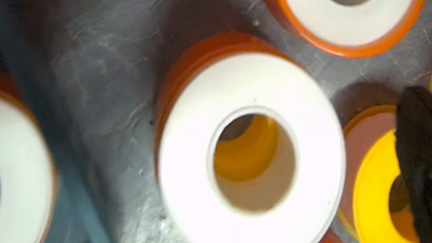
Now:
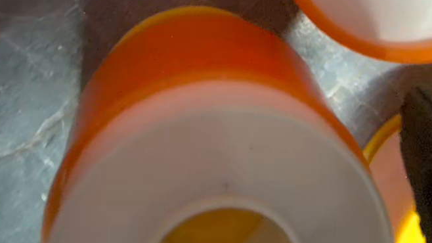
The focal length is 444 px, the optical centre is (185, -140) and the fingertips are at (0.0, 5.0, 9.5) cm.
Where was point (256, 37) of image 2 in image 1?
[266, 43]
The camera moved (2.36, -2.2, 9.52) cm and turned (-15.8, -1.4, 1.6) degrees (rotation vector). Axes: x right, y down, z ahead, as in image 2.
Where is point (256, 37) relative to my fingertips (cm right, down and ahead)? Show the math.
Match in image 1: (266, 43)
Lens distortion: small
With the camera's turn undone = (266, 43) rotated by (15.8, 1.4, -1.6) degrees = (274, -90)
Disparity in y = -90 − 37 = -127 px
Pixels from centre = -90 − (-140) = 50 px
Depth = (focal length × move down − pixels from centre × move ahead) ÷ disparity = (444 × (-2.2) − 50 × 9.52) ÷ (-127) = (-976.8 − 476) ÷ (-127) = -1452.8 ÷ (-127) = 11.4 cm
Right of the camera ≈ 1.8 cm
Down from the camera ≈ 4.2 cm
From the fingertips = (right, down, depth) − fingertips = (1.8, 4.2, 11.4) − (0.0, 5.0, 9.5) = (1.8, -0.8, 1.9) cm
Between the fingers? no
